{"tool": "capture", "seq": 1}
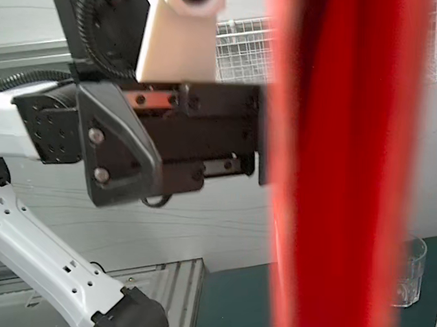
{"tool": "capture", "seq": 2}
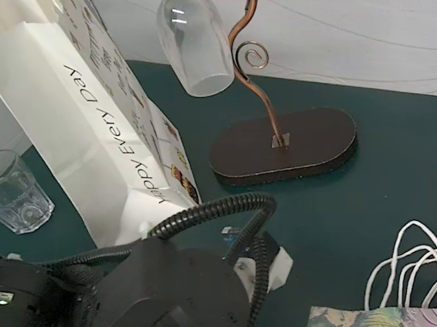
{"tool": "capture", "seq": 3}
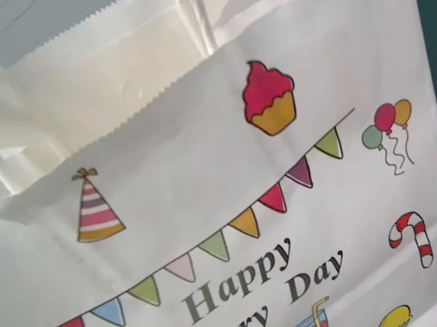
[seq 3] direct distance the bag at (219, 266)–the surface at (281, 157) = 0.049 meters
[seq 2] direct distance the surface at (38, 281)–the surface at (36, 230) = 0.476 meters
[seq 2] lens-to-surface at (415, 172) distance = 0.530 meters
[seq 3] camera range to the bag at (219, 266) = 0.182 meters
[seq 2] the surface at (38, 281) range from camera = 0.265 meters
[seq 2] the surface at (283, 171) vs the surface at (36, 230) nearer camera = the surface at (283, 171)
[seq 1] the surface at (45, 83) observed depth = 0.447 meters
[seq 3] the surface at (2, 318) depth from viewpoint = 0.167 meters
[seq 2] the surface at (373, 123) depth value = 0.624 meters
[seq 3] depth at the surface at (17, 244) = 0.159 meters
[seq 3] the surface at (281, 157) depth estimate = 0.173 meters
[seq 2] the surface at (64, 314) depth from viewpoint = 0.275 meters
